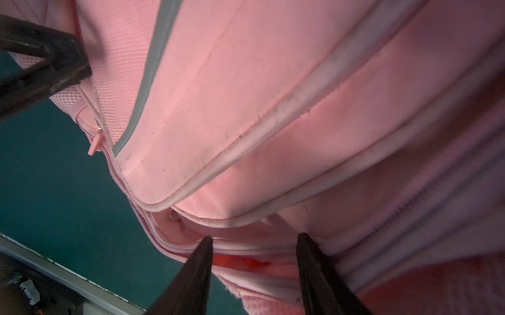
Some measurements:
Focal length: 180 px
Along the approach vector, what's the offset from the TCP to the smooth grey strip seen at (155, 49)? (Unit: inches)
1.1 in.

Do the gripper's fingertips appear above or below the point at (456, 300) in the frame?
Above.

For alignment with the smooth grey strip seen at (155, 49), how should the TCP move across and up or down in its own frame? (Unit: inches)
Left 1.8 in, then up 3.6 in.

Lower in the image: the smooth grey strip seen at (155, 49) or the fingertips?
The fingertips.

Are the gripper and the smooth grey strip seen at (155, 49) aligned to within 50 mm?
No.

